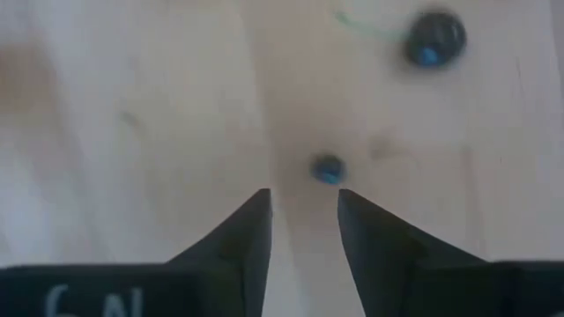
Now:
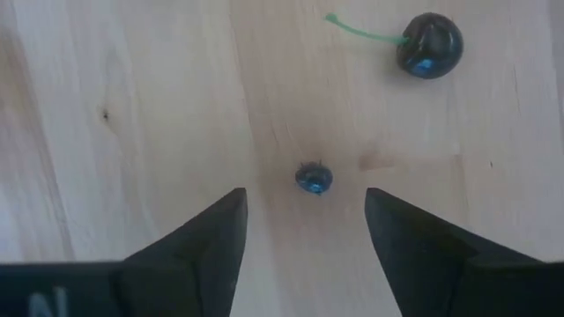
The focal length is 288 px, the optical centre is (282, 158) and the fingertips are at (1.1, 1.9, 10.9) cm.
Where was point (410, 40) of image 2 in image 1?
[415, 32]
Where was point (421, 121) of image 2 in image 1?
[429, 109]
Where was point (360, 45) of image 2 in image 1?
[369, 40]
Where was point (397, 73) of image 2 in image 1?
[403, 64]
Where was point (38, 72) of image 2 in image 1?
[66, 81]
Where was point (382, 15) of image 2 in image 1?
[389, 12]
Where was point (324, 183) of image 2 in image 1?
[339, 173]
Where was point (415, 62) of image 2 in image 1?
[419, 50]
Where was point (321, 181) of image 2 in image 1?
[335, 171]
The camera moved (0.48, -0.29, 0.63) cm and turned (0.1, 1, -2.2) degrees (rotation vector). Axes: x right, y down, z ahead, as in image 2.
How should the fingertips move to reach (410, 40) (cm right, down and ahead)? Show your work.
In image 1: (415, 32)
Lens distortion: small
Without the rotation = (415, 32) rotated by (-0.1, -1, 2.2) degrees = (414, 39)
Parallax in x = 414 - 410 = 4 px, too small to triangulate
Depth ≈ 11.2 cm
Right of the camera = (x - centre x) × depth / focal length = (410 - 282) × 11.2 / 288 = 5.0 cm
Down from the camera = (y - centre y) × depth / focal length = (40 - 158) × 11.2 / 288 = -4.6 cm
Offset = (right, down, depth) - fingertips = (5.0, -4.6, 11.2) - (1.1, 1.9, 10.9) = (3.9, -6.5, 0.3) cm
Between the fingers? no
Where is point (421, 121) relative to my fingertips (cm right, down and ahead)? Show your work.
In image 1: (429, 109)
Lens distortion: small
Without the rotation = (429, 109) rotated by (-0.1, -1, 2.2) degrees = (424, 115)
Parallax in y = 115 - 121 = -6 px, too small to triangulate
Depth ≈ 12.9 cm
Right of the camera = (x - centre x) × depth / focal length = (421 - 282) × 12.9 / 288 = 6.2 cm
Down from the camera = (y - centre y) × depth / focal length = (121 - 158) × 12.9 / 288 = -1.7 cm
Offset = (right, down, depth) - fingertips = (6.2, -1.7, 12.9) - (1.1, 1.9, 10.9) = (5.1, -3.6, 2.0) cm
Between the fingers? no
